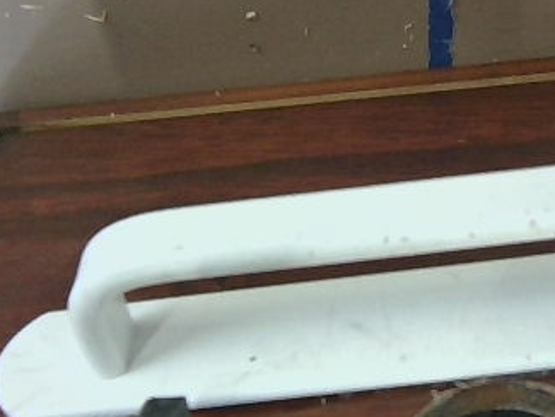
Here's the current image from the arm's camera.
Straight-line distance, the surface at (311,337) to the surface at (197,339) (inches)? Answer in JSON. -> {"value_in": 1.0}
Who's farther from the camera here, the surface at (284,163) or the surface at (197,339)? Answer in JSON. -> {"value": "surface at (284,163)"}
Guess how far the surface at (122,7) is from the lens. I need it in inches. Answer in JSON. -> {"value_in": 11.9}
